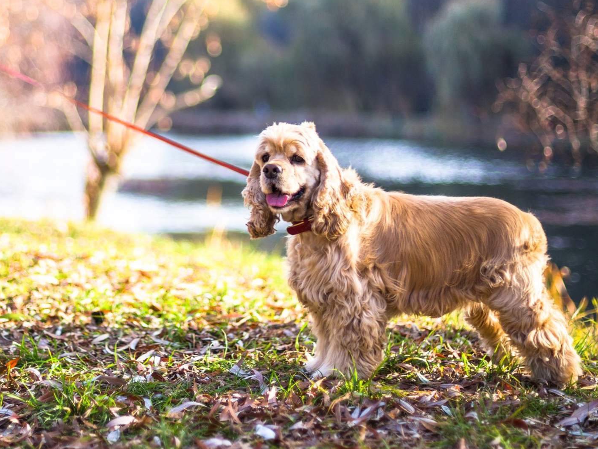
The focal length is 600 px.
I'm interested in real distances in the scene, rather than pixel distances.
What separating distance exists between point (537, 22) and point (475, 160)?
11.1 m

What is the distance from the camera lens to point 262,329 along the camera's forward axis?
509cm

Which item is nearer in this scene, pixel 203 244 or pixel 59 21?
pixel 203 244

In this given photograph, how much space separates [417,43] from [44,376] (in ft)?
89.6

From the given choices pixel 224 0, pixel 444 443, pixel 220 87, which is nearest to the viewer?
pixel 444 443

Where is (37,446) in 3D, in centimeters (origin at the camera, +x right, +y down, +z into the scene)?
(-142, 121, 330)

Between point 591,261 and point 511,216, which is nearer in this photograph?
point 511,216

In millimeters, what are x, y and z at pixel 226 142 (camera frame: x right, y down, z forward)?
(-3418, -3842, 28140)

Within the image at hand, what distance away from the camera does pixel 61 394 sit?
147 inches

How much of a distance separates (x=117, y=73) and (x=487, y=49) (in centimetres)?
1470

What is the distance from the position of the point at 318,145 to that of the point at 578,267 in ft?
24.9

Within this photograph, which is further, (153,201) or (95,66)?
(153,201)

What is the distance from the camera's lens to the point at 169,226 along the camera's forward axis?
47.6ft

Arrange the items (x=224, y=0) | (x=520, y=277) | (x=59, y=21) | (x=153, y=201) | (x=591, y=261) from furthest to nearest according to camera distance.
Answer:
(x=224, y=0), (x=153, y=201), (x=59, y=21), (x=591, y=261), (x=520, y=277)

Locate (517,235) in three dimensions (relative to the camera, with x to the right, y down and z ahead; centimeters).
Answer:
(141, 7, 383)

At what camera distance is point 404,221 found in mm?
3976

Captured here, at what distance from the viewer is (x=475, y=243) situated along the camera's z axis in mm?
3889

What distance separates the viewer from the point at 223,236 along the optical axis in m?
12.6

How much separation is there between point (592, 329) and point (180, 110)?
100 ft

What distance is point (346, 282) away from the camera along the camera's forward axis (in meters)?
3.81

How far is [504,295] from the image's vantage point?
3849mm

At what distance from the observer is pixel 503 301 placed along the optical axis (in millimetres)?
3859

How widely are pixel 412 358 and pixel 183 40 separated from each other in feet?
32.6
